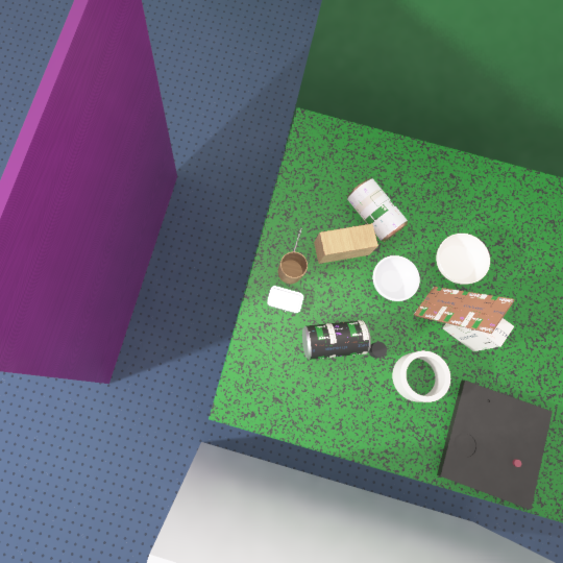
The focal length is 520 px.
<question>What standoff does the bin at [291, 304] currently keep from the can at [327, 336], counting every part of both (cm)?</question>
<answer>3.5 centimetres.</answer>
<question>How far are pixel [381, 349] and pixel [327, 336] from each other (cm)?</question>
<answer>12.1 centimetres.</answer>
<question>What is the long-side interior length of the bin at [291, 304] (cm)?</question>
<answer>6.2 centimetres.</answer>
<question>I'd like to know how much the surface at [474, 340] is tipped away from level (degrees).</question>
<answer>90°.</answer>
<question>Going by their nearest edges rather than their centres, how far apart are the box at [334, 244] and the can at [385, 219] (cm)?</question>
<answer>0.9 centimetres.</answer>
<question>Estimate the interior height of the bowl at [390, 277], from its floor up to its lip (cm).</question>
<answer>2.9 centimetres.</answer>
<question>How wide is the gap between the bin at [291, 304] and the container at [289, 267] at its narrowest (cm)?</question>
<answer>1.5 centimetres.</answer>
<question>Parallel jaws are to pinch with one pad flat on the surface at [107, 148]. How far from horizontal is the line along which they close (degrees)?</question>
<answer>0°.</answer>
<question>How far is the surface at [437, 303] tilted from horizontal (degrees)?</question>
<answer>61°.</answer>
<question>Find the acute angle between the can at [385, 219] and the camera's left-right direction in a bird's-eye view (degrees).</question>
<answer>53°.</answer>
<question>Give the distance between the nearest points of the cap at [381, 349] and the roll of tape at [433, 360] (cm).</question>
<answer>3.2 centimetres.</answer>
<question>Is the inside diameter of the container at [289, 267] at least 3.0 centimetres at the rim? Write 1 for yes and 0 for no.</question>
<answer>1</answer>
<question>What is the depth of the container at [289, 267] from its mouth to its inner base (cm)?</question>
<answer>5.4 centimetres.</answer>
